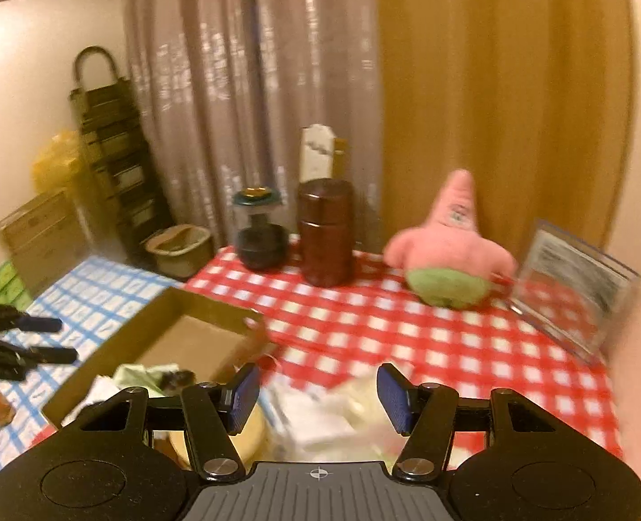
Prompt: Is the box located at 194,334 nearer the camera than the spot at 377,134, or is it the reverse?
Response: The box located at 194,334, I think.

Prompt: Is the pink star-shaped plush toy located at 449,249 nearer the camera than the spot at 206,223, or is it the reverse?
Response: The pink star-shaped plush toy located at 449,249, I think.

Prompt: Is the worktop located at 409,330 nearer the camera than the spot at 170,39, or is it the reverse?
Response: The worktop located at 409,330, I think.

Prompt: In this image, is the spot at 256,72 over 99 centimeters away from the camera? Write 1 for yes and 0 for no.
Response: 1

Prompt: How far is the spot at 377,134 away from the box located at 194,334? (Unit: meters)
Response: roughly 1.205 meters

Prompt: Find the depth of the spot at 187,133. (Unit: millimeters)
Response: It's roughly 1817 millimeters from the lens.

